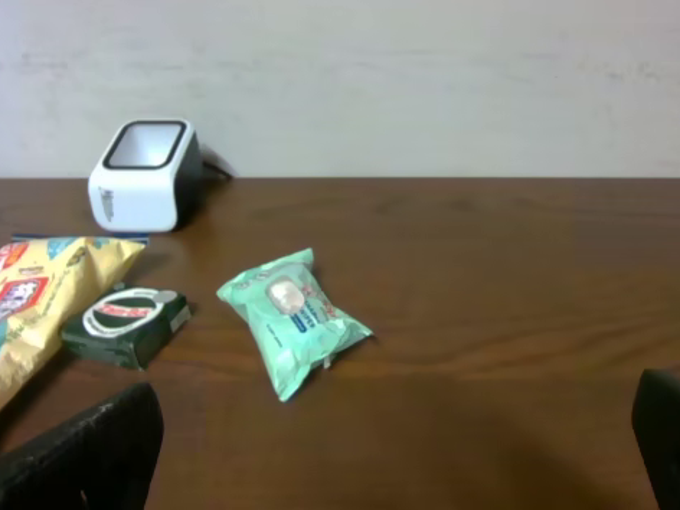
Query: Excluding the object nearer the right edge of the view, which one remains, the white barcode scanner or the mint-green packet at (301,329)?
Result: the white barcode scanner
Query: Suppose a leash fixed at the camera lets a toy go as far as the mint-green packet at (301,329) at most. Could the toy get to the white barcode scanner?
Result: no
Query: With +z pointing forward from the camera, does the mint-green packet at (301,329) have the lesser z coordinate compared with the white barcode scanner?
Result: yes
Query: If the mint-green packet at (301,329) were shoved straight away from the yellow wipes pack, which way would it slide in the camera's view, right or left?
Result: right
Query: Would telling the robot to swing its gripper leftward in the camera frame send it toward it or away from it, with respect to the yellow wipes pack?
Result: toward it
